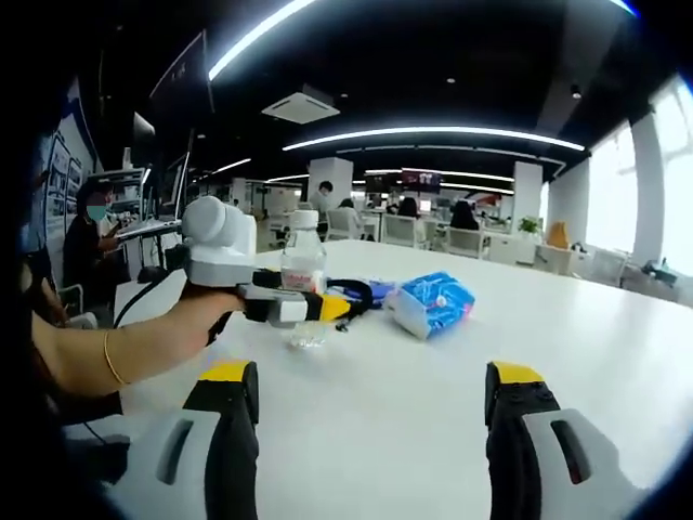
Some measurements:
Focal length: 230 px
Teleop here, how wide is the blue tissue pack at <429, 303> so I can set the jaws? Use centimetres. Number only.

9.4

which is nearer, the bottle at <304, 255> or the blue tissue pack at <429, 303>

bottle

